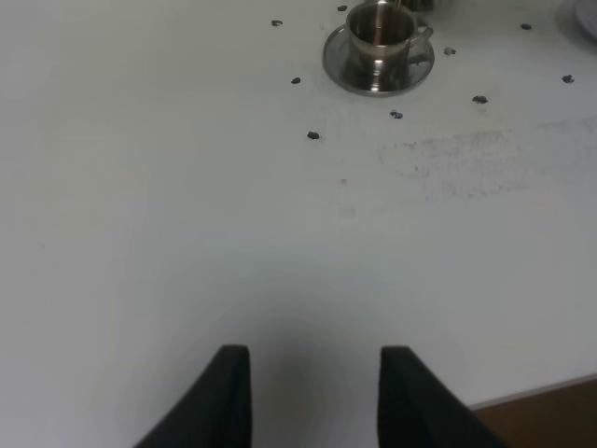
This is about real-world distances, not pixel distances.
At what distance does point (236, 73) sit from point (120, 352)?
0.826 feet

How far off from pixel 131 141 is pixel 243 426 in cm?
35.6

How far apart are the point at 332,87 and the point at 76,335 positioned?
27.1 centimetres

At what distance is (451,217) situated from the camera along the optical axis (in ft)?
1.289

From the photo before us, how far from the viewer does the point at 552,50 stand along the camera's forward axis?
0.488 metres

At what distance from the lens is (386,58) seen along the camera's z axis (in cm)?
45.2

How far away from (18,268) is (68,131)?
0.399 ft

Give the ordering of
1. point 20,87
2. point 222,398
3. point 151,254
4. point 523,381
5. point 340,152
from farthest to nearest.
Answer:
point 20,87 → point 340,152 → point 151,254 → point 523,381 → point 222,398

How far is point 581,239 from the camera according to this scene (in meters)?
0.382

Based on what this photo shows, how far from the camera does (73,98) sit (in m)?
0.460

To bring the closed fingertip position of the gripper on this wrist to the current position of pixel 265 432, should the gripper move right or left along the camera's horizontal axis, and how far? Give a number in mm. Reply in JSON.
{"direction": "left", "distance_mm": 25}

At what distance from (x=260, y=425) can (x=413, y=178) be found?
20.3cm

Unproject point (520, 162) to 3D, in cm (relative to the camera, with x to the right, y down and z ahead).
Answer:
(15.9, -4.7, 41.9)

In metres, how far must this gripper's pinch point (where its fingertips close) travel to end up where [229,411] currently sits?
0.032

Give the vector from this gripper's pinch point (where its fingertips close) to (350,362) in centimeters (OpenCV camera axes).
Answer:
(2.4, 5.0, 21.2)

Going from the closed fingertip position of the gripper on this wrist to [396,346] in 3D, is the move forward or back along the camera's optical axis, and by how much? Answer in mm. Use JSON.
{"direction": "forward", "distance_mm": 217}

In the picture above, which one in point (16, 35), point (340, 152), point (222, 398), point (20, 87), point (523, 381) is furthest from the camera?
point (16, 35)

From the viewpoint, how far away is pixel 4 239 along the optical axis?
0.384m

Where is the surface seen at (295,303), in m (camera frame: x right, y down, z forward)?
(-0.005, 0.048, 0.357)

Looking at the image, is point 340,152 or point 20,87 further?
point 20,87

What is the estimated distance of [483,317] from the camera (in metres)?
0.351

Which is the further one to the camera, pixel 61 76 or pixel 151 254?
pixel 61 76

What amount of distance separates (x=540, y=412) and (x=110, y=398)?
0.244 m

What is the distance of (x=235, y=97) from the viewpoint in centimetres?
46.1

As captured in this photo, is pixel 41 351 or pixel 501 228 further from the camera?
pixel 501 228

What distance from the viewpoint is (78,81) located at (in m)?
0.471

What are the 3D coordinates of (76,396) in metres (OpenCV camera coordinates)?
(-0.129, 0.096, 0.325)
